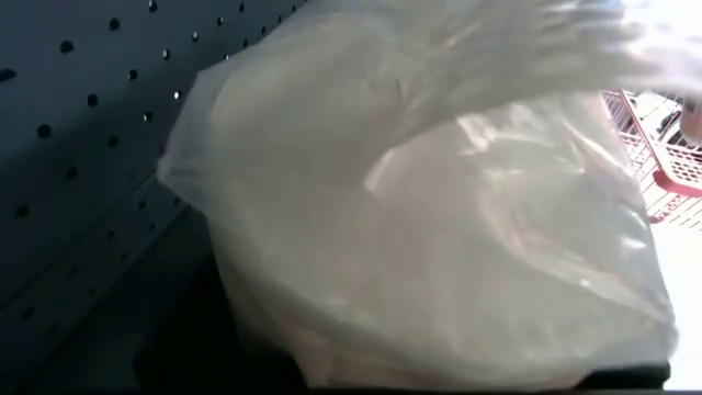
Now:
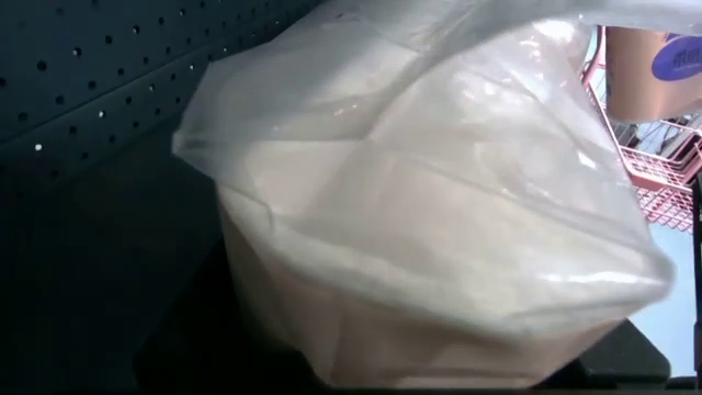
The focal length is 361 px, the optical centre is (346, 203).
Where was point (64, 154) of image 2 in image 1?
[58, 303]
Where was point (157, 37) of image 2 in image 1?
[169, 117]
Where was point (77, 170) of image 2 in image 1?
[77, 313]
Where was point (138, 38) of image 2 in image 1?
[146, 125]
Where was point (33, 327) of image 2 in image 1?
out of view
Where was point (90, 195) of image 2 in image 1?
[99, 347]
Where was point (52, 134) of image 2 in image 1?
[39, 287]
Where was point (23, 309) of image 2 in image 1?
out of view
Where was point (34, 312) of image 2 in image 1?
out of view
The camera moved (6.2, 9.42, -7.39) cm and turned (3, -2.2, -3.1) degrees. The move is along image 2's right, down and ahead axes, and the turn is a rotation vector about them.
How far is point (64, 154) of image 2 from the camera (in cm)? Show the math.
Same point in image 1: (58, 303)
Lens distortion: small
Without the rotation = (58, 303) rotated by (-3, 2.2, 3.1) degrees = (71, 305)
Shift in y = 305 - 154 = 151 px
Pixels from centre = 305 - 203 = 102 px
Depth = (focal length · move down - pixels from centre · move ahead) / shift = (361 · 9.42 - 102 · (-7.39)) / 151 = (3400.62 - (-753.78)) / 151 = 4154.4 / 151 = 27.5 cm
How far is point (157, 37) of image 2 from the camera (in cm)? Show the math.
Same point in image 1: (169, 117)
Lens distortion: small
Without the rotation = (169, 117) rotated by (-3, 2.2, 3.1) degrees = (192, 129)
Shift in y = 129 - 37 = 92 px
Pixels from centre = 129 - 203 = -74 px
Depth = (focal length · move down - pixels from centre · move ahead) / shift = (361 · 9.42 - (-74) · (-7.39)) / 92 = (3400.62 - 546.86) / 92 = 2853.76 / 92 = 31.0 cm
